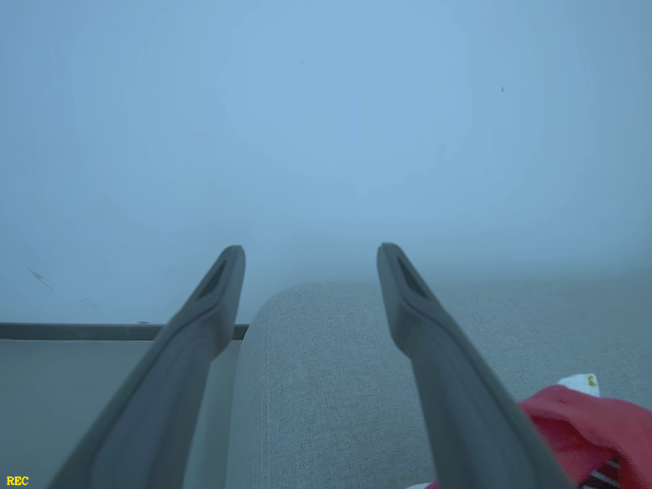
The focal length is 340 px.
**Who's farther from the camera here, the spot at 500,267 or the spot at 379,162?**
spot at 500,267

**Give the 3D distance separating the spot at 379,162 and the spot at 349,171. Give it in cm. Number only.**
5.8

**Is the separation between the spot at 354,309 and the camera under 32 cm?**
No.

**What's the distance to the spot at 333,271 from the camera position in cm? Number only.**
78.1

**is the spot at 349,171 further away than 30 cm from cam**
Yes.

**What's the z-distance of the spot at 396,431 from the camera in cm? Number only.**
28.5

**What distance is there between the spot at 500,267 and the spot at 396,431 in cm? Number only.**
66.4

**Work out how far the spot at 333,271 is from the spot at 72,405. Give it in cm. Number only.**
62.5

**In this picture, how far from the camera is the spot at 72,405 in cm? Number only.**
62.0

